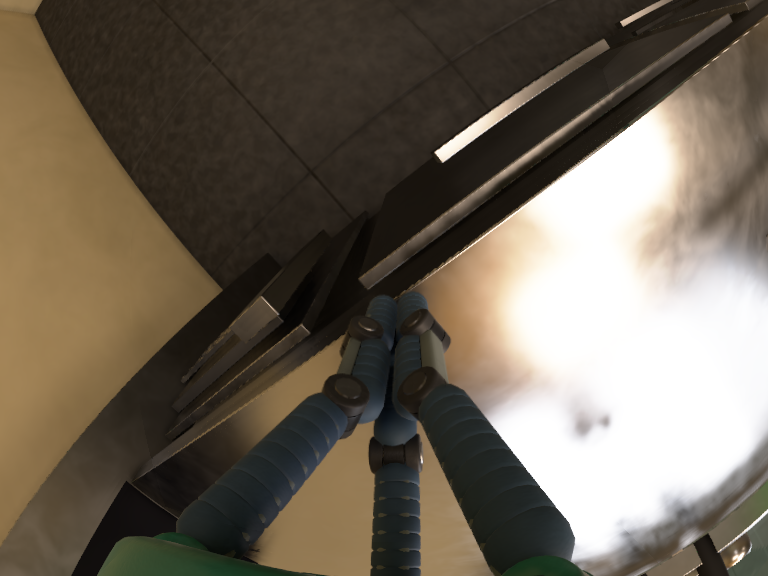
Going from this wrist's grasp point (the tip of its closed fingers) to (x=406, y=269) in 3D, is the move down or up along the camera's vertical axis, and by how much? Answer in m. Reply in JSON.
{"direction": "up", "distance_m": 0.030}

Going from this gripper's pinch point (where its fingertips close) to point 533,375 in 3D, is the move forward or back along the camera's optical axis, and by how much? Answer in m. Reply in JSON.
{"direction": "forward", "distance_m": 0.038}

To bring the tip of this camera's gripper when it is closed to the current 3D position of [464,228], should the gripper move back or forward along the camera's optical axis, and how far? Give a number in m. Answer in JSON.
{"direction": "forward", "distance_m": 0.029}

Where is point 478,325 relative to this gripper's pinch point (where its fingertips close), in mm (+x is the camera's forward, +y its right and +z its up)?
(24, 50, -5)

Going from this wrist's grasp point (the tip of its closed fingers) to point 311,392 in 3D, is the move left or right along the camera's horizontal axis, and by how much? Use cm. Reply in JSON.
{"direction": "left", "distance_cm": 5.9}

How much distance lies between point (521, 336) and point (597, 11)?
1.38 meters

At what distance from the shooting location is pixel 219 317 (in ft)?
2.47

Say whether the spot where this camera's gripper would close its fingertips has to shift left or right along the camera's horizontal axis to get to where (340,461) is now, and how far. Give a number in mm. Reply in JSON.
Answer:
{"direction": "left", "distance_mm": 45}

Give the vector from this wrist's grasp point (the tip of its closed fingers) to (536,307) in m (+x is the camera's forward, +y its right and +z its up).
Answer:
(0.017, 0.086, 0.006)

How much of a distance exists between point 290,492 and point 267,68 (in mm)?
1204

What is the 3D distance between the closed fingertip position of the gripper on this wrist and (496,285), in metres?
0.06

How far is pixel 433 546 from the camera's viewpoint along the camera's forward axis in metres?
0.32

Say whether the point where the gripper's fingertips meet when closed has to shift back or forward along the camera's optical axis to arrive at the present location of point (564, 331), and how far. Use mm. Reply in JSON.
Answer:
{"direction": "forward", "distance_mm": 23}

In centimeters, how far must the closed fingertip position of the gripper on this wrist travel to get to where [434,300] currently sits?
3.0

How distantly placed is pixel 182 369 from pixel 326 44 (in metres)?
1.04

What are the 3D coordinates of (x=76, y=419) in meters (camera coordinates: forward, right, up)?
(0.464, -0.717, -0.306)

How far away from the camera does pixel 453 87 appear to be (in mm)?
895

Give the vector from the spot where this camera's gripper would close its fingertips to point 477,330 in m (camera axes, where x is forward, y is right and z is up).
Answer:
(0.025, 0.050, -0.008)

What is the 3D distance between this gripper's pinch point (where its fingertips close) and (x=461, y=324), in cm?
4.6

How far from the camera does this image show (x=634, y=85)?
0.21 metres
